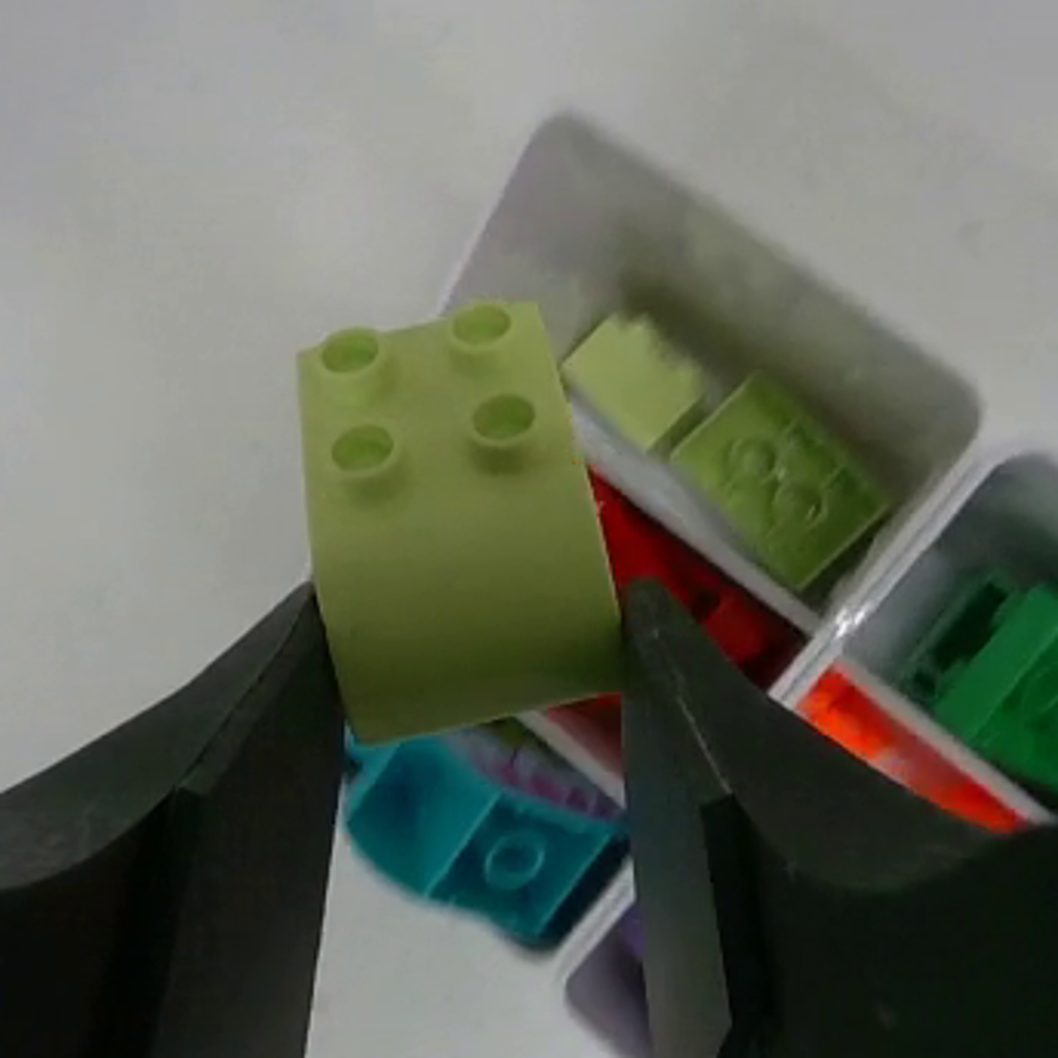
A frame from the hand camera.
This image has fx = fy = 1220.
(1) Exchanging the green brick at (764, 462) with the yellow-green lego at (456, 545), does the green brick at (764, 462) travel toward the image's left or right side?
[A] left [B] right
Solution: [A] left
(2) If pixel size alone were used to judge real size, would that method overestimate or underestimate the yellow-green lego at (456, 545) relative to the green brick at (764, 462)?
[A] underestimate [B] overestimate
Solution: [B] overestimate
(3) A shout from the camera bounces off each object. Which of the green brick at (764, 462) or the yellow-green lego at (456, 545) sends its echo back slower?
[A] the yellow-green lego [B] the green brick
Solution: [B] the green brick
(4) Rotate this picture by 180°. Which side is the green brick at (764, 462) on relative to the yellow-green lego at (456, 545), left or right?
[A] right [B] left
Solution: [B] left
